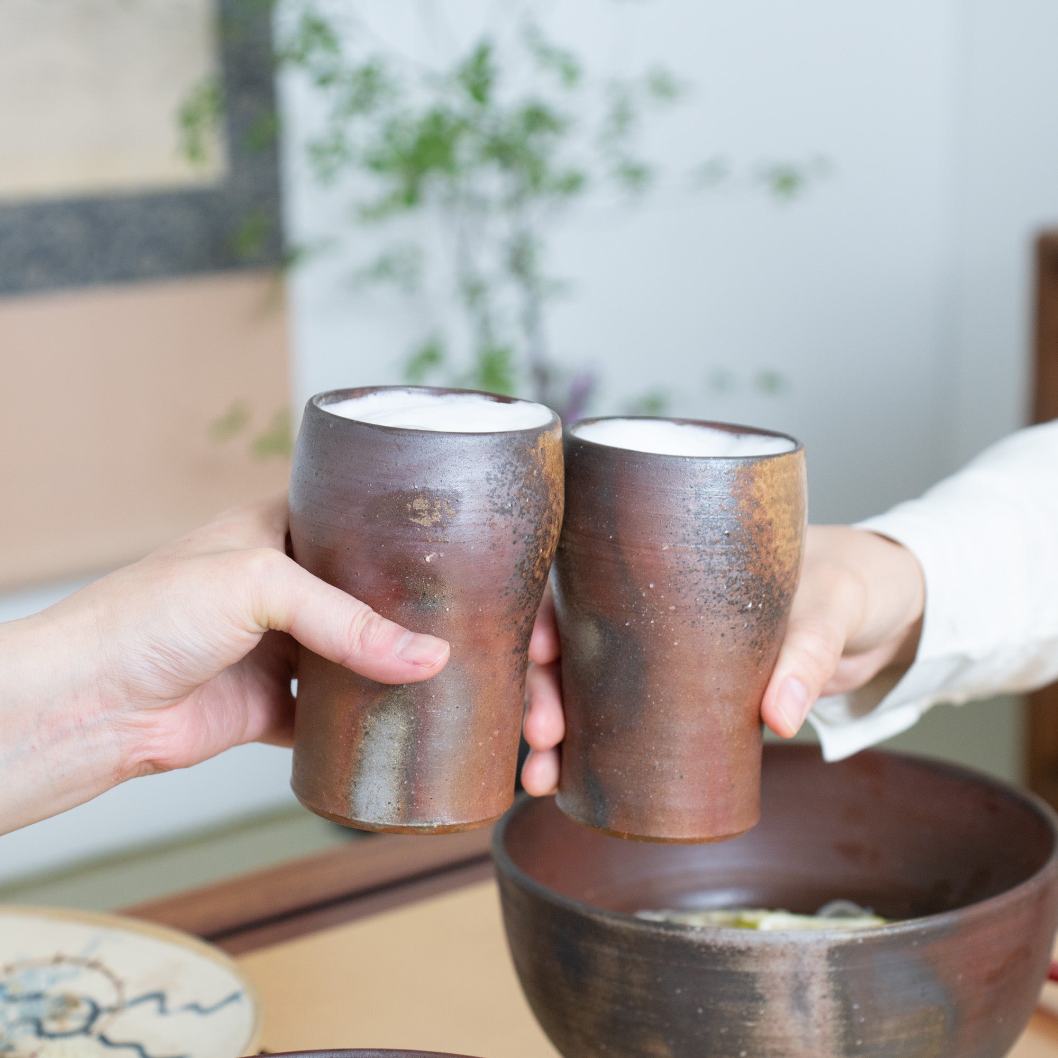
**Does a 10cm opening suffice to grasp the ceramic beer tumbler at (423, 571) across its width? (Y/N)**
Y.

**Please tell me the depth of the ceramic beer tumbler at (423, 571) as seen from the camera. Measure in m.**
0.583

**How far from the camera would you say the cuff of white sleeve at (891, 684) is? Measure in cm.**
80.6

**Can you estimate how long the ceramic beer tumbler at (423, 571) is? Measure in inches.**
5.1

